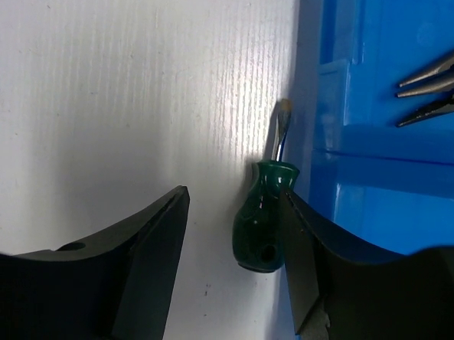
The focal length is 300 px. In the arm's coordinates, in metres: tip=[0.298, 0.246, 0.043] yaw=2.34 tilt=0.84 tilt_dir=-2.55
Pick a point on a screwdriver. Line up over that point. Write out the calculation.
Screwdriver: pixel (257, 247)
Where the gripper would land: (224, 185)
Error right in the picture ≈ 0.012 m
Error up in the picture ≈ -0.027 m
Picture right, in the arm's axes = (cos(yaw), sin(yaw)) = (cos(2.34), sin(2.34)) = (-0.696, 0.718)
Picture up, in the arm's axes = (-sin(yaw), cos(yaw)) = (-0.718, -0.696)
Move = error right · picture right + error up · picture up = 0.012 · (-0.696, 0.718) + (-0.027) · (-0.718, -0.696) = (0.011, 0.027) m
Target = tip + move = (0.298, 0.246) + (0.011, 0.027) = (0.309, 0.273) m
Distance to move = √(0.011² + 0.027²) = 0.029 m
Lined up before moving (within 0.02 m)? 0.029 ≥ 0.02, so no
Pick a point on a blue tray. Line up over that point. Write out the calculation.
Blue tray: pixel (407, 188)
Where the gripper would land: (224, 185)
Error right in the picture ≈ 0.056 m
Error up in the picture ≈ 0.009 m
Picture right, in the arm's axes = (cos(yaw), sin(yaw)) = (cos(2.34), sin(2.34)) = (-0.696, 0.718)
Picture up, in the arm's axes = (-sin(yaw), cos(yaw)) = (-0.718, -0.696)
Move = error right · picture right + error up · picture up = 0.056 · (-0.696, 0.718) + 0.009 · (-0.718, -0.696) = (-0.045, 0.034) m
Target = tip + move = (0.298, 0.246) + (-0.045, 0.034) = (0.253, 0.280) m
Distance to move = √((-0.045)² + 0.034²) = 0.056 m
Lined up before moving (within 0.02 m)? 0.056 ≥ 0.02, so no
